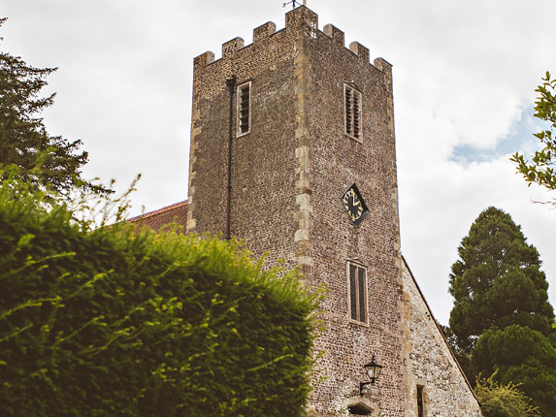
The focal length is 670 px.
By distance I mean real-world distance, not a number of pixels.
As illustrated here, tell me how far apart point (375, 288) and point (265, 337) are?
13.2m

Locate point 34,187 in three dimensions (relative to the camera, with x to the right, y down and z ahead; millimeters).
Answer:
(-2096, -181, 5767)

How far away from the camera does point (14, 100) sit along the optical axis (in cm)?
2243

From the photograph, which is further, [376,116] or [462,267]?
[462,267]

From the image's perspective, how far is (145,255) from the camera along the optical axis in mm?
5955

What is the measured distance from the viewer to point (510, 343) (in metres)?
33.4

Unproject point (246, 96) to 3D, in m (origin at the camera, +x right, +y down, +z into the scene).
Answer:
(-0.98, -3.53, 20.98)

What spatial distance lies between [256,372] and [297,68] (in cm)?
1427

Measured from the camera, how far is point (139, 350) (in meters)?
5.59

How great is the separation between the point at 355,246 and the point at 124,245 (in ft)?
46.3

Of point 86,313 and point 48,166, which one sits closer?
point 86,313

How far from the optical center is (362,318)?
19010 mm

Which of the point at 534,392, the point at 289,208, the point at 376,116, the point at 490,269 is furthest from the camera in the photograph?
the point at 490,269

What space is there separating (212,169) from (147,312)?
50.9 ft

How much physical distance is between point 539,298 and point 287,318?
32122mm

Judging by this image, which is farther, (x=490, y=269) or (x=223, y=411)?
(x=490, y=269)

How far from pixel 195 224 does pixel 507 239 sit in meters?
23.6

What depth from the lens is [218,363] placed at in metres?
6.23

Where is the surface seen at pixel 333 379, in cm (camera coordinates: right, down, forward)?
(143, 441, 1729)

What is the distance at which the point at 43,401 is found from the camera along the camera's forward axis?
4.84 metres

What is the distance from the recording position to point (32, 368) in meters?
4.86

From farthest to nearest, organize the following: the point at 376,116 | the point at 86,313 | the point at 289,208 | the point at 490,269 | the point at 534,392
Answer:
the point at 490,269 → the point at 534,392 → the point at 376,116 → the point at 289,208 → the point at 86,313

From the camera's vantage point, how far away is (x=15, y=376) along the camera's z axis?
4.70 meters
